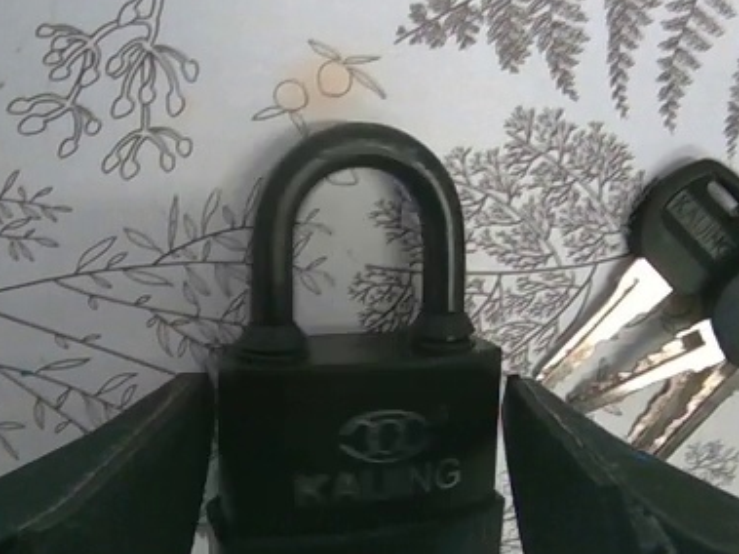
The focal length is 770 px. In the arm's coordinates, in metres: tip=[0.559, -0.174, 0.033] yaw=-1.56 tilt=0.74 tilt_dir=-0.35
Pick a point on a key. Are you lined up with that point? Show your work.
Key: pixel (687, 237)
Spot straight below the gripper: (356, 394)
Gap right in the picture ≈ 0.073 m
Gap up in the picture ≈ 0.029 m
Picture right, in the arm's axes = (cos(yaw), sin(yaw)) = (cos(-1.56), sin(-1.56)) = (0.011, -1.000)
Picture up, in the arm's axes = (-sin(yaw), cos(yaw)) = (1.000, 0.011)
Move = gap right * picture right + gap up * picture up = 0.073 * (0.011, -1.000) + 0.029 * (1.000, 0.011) = (0.030, -0.073) m
Target = tip + move = (0.559, -0.174) + (0.030, -0.073) = (0.589, -0.247) m
Distance to move = sqrt(0.030^2 + (-0.073)^2) = 0.079 m
Lined up (within 0.02 m)? 0.079 >= 0.02, so no
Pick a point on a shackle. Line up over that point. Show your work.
Shackle: pixel (375, 147)
Spot straight below the gripper: (356, 394)
Gap right in the picture ≈ 0.004 m
Gap up in the picture ≈ 0.047 m
Picture right, in the arm's axes = (cos(yaw), sin(yaw)) = (cos(-1.56), sin(-1.56)) = (0.011, -1.000)
Picture up, in the arm's axes = (-sin(yaw), cos(yaw)) = (1.000, 0.011)
Move = gap right * picture right + gap up * picture up = 0.004 * (0.011, -1.000) + 0.047 * (1.000, 0.011) = (0.047, -0.003) m
Target = tip + move = (0.559, -0.174) + (0.047, -0.003) = (0.606, -0.177) m
Distance to move = sqrt(0.047^2 + (-0.003)^2) = 0.047 m
Already lined up (within 0.02 m)? 0.047 >= 0.02, so no
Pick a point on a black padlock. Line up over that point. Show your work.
Black padlock: pixel (359, 508)
Spot straight below the gripper: (356, 394)
Gap right in the picture ≈ -0.004 m
Gap up in the picture ≈ -0.016 m
Picture right, in the arm's axes = (cos(yaw), sin(yaw)) = (cos(-1.56), sin(-1.56)) = (0.011, -1.000)
Picture up, in the arm's axes = (-sin(yaw), cos(yaw)) = (1.000, 0.011)
Move = gap right * picture right + gap up * picture up = -0.004 * (0.011, -1.000) + (-0.016) * (1.000, 0.011) = (-0.016, 0.004) m
Target = tip + move = (0.559, -0.174) + (-0.016, 0.004) = (0.543, -0.170) m
Distance to move = sqrt((-0.016)^2 + 0.004^2) = 0.016 m
Already lined up (within 0.02 m)? 0.016 < 0.02, so yes
